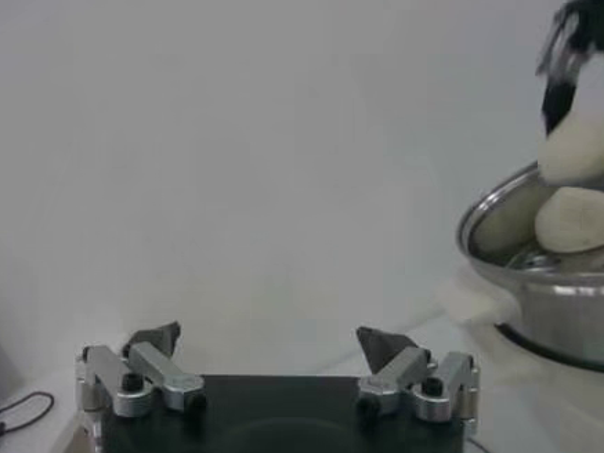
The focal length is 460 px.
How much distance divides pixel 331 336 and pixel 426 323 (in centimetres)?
14.9

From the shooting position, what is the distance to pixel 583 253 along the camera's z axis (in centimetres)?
46.7

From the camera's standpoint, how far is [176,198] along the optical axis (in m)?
0.695

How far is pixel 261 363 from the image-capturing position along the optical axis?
0.753m

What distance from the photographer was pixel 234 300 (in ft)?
2.395

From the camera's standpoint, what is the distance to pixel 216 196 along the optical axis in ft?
2.286

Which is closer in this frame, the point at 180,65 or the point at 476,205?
the point at 476,205

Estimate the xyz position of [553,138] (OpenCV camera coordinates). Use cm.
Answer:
(21.3, -7.5, 41.0)

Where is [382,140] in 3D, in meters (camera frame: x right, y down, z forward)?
(0.116, -0.128, 0.688)

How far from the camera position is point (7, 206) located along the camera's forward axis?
0.688m

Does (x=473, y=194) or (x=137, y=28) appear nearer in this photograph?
(x=137, y=28)

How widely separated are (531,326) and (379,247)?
368 millimetres

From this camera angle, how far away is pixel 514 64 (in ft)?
2.196

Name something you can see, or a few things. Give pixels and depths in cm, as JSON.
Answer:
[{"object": "steamer", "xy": [582, 318], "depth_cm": 31.8}]

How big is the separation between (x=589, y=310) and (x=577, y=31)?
20.6cm

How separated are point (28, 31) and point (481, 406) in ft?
2.622

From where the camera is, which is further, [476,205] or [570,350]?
[476,205]

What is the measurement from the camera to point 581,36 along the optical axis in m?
0.358
